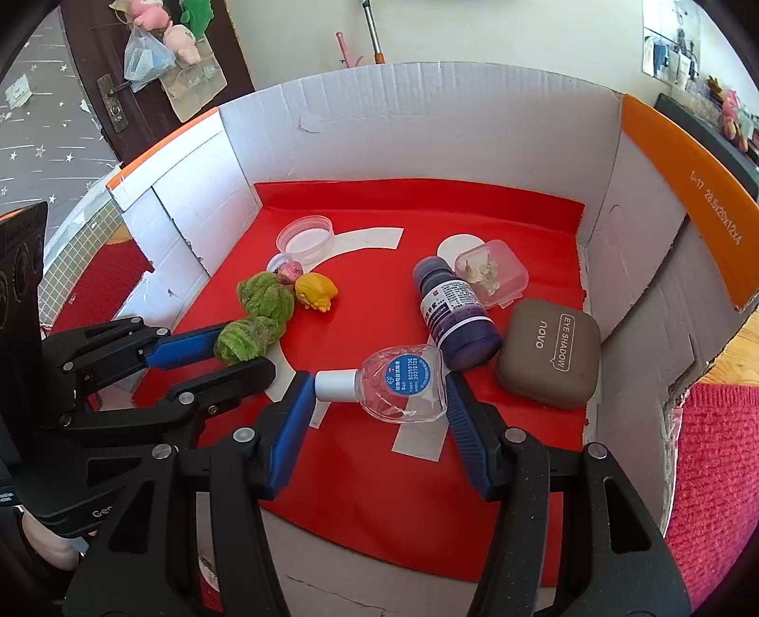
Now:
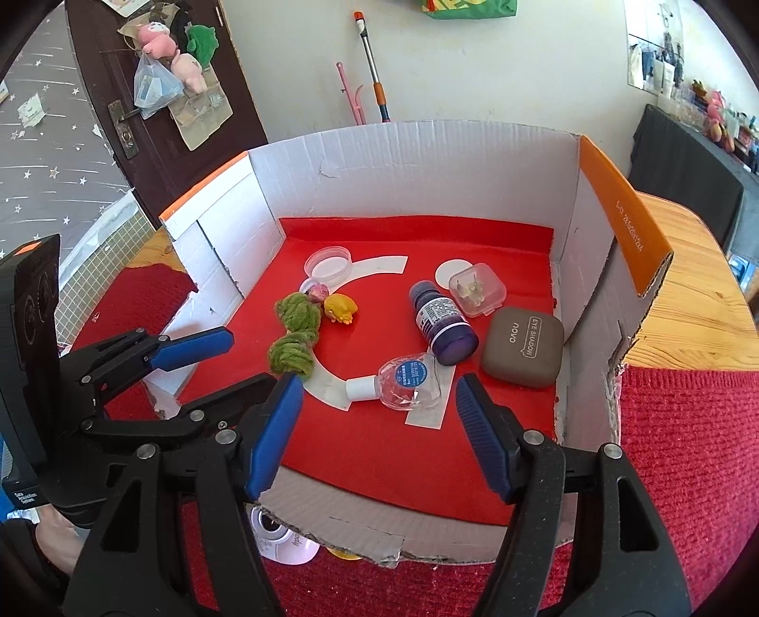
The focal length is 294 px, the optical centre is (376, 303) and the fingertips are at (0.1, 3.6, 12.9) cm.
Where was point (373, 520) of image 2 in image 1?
[346, 582]
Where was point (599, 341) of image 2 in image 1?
[653, 356]
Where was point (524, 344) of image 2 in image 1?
[555, 351]
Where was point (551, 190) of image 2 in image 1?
[585, 156]
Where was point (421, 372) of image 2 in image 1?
[423, 374]
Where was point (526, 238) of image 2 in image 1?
[550, 212]
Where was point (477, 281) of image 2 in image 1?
[492, 263]
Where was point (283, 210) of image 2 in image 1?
[258, 173]
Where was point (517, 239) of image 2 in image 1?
[539, 213]
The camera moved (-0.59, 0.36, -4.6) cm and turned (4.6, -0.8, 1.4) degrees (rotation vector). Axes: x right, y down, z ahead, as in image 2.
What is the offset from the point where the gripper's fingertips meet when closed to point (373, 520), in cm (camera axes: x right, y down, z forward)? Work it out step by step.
Match in image 1: (346, 582)
Lens distortion: too large to triangulate
Depth ≈ 10.2 cm
Right of the camera ≈ -0.1 cm
Down from the camera ≈ 9.5 cm
From the fingertips = (right, down, depth) - fingertips = (-0.1, 9.5, 10.2) - (0.1, 3.6, 12.9) = (-0.2, 5.9, -2.7) cm
Between the fingers? no
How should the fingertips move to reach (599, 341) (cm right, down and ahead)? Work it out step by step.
Match in image 1: (653, 356)
Lens distortion: too large to triangulate
Depth ≈ 11.4 cm
Right of the camera ≈ 11.1 cm
Down from the camera ≈ 1.9 cm
From the fingertips = (right, down, depth) - fingertips = (11.1, 1.9, 11.4) - (0.1, 3.6, 12.9) = (11.0, -1.7, -1.5) cm
Between the fingers? no
